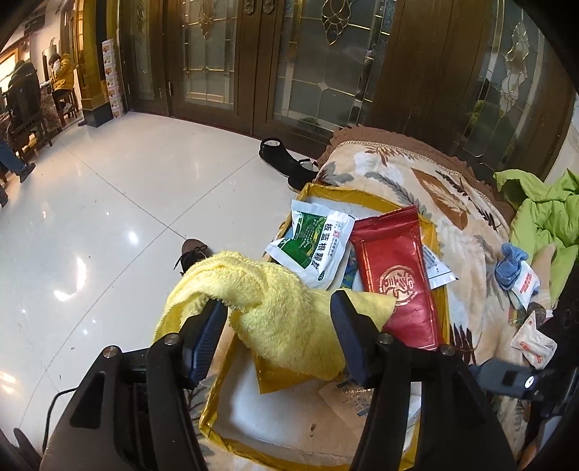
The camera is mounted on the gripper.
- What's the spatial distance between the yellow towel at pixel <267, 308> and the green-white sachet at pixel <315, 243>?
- 0.097 meters
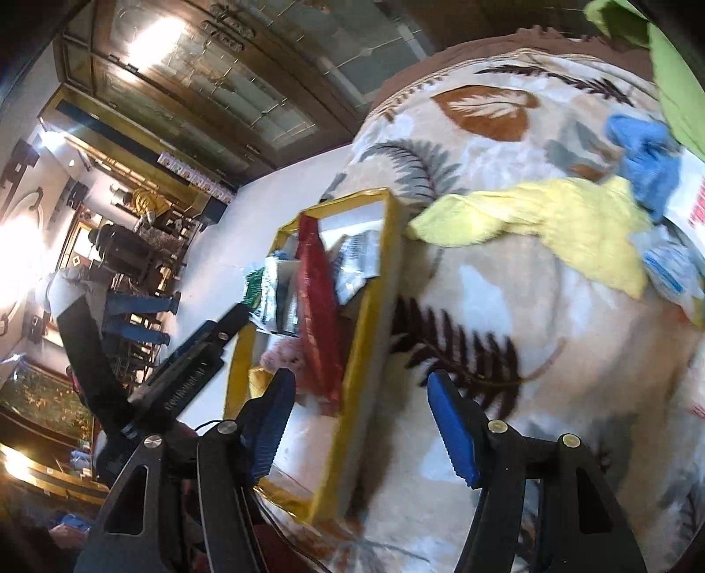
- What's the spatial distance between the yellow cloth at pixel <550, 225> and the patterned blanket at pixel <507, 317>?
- 0.076 meters
